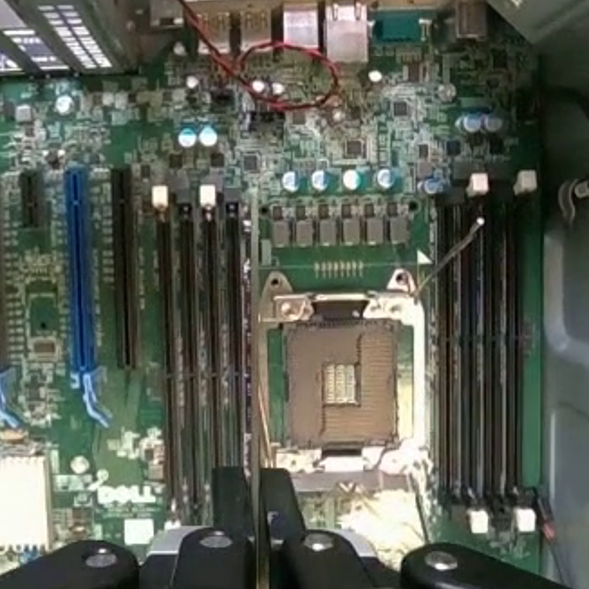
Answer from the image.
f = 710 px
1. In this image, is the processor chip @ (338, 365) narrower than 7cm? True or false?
True
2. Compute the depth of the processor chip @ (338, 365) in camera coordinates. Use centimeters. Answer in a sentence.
The range from the camera to the processor chip @ (338, 365) is 32.2cm.
